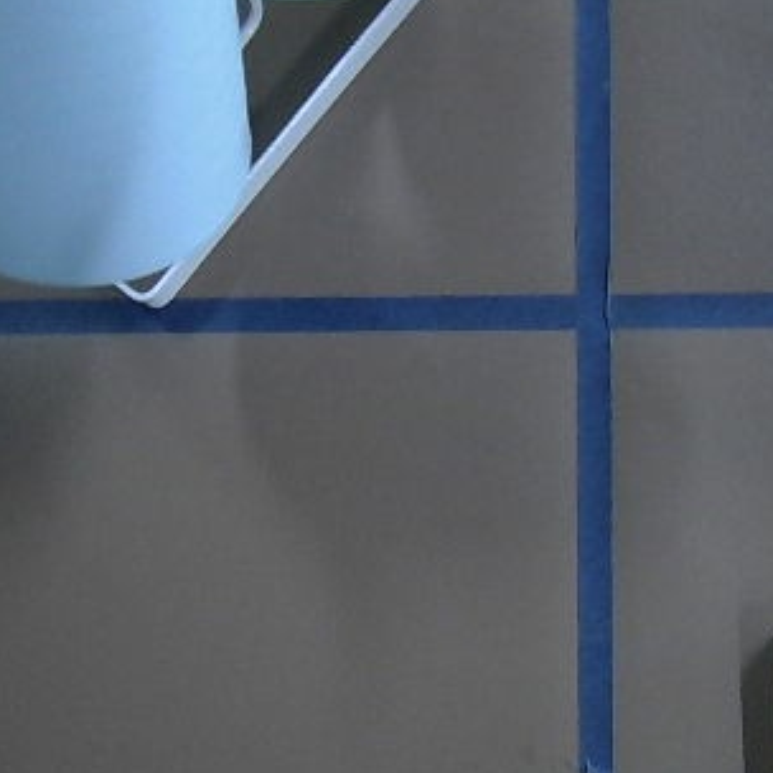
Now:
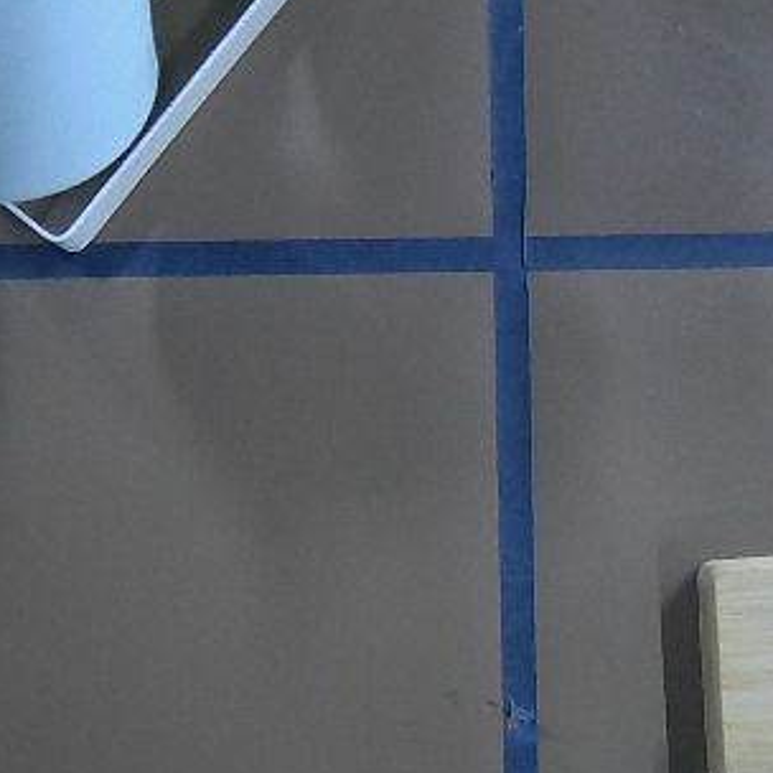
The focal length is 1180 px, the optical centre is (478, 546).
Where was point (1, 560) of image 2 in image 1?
[83, 614]
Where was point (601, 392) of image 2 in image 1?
[683, 452]
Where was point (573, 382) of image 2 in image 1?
[655, 442]
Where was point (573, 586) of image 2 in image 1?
[652, 647]
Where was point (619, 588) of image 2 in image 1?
[698, 651]
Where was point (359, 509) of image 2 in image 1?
[438, 568]
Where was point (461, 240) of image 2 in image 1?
[544, 297]
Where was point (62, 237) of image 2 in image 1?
[147, 295]
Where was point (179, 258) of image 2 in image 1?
[262, 314]
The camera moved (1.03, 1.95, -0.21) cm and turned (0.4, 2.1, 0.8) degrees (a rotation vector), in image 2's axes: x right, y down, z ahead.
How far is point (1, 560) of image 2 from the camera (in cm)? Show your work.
Same point in image 1: (83, 614)
Lens distortion: small
With the camera's turn undone = (83, 614) rotated by (-0.4, -2.1, -0.8) degrees = (35, 629)
Parallax in y = 629 − 560 = 69 px
Pixels from centre = 629 − 546 = 83 px
Depth = (focal length × move down − pixels from centre × move ahead) / parallax = (1180 × 1.95 − 83 × (-0.21)) / 69 = (2301 − (-17.43)) / 69 = 2318.43 / 69 = 33.6 cm
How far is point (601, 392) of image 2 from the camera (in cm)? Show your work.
Same point in image 1: (683, 452)
Lens distortion: small
With the camera's turn undone = (683, 452) rotated by (-0.4, -2.1, -0.8) degrees = (637, 458)
Parallax in y = 458 − 392 = 66 px
Pixels from centre = 458 − 546 = -88 px
Depth = (focal length × move down − pixels from centre × move ahead) / parallax = (1180 × 1.95 − (-88) × (-0.21)) / 66 = (2301 − 18.48) / 66 = 2282.52 / 66 = 34.6 cm
